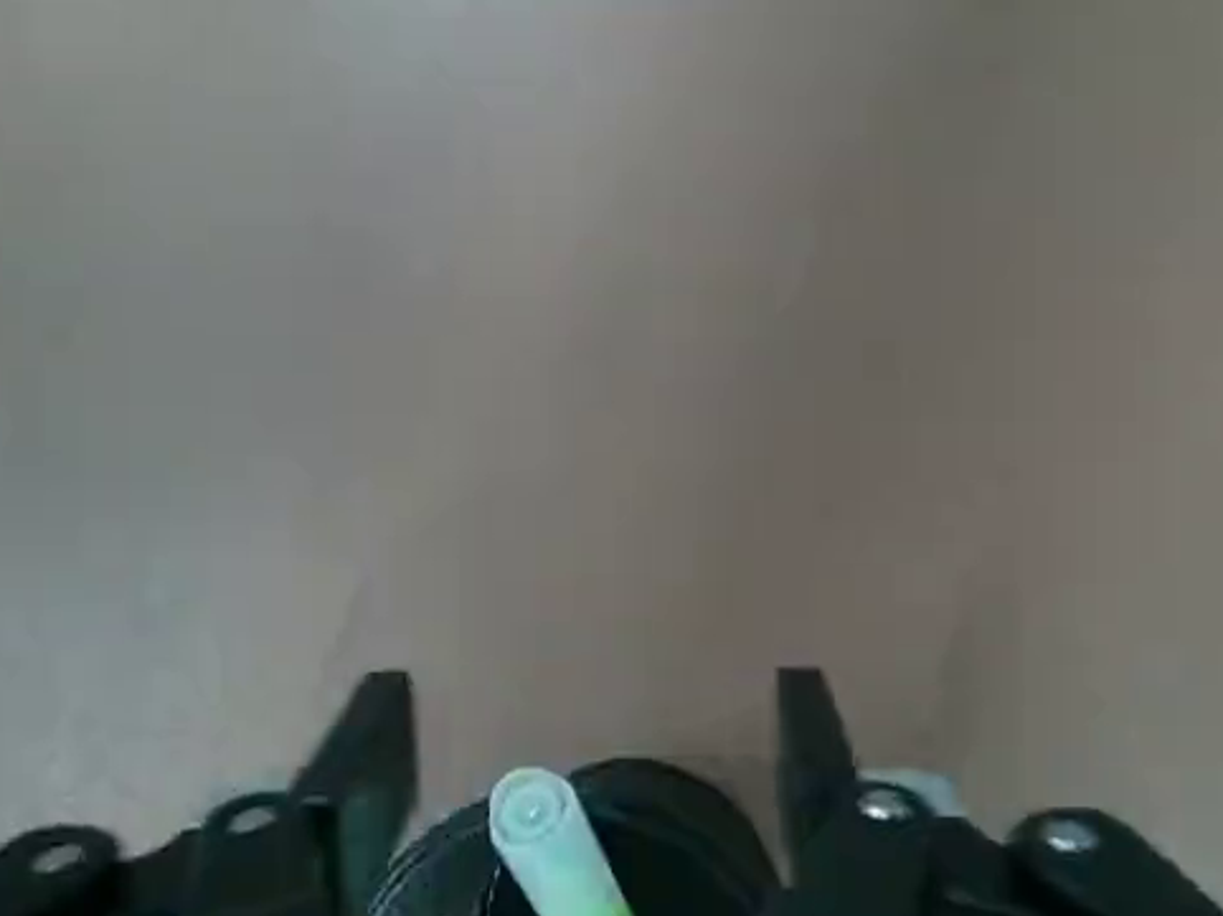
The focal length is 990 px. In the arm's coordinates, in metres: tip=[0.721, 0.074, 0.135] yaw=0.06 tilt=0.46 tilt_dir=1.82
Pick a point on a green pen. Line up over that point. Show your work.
Green pen: pixel (559, 879)
Where the gripper would land: (670, 708)
Gap right in the picture: about -0.011 m
Gap up in the picture: about -0.027 m
Picture right, in the arm's axes = (cos(yaw), sin(yaw)) = (cos(0.06), sin(0.06)) = (0.998, 0.060)
Picture up, in the arm's axes = (-sin(yaw), cos(yaw)) = (-0.060, 0.998)
Move = gap right * picture right + gap up * picture up = -0.011 * (0.998, 0.060) + (-0.027) * (-0.060, 0.998) = (-0.009, -0.028) m
Target = tip + move = (0.721, 0.074) + (-0.009, -0.028) = (0.712, 0.046) m
Length of the move = sqrt((-0.009)^2 + (-0.028)^2) = 0.029 m
Lined up already (within 0.02 m)? 0.029 >= 0.02, so no
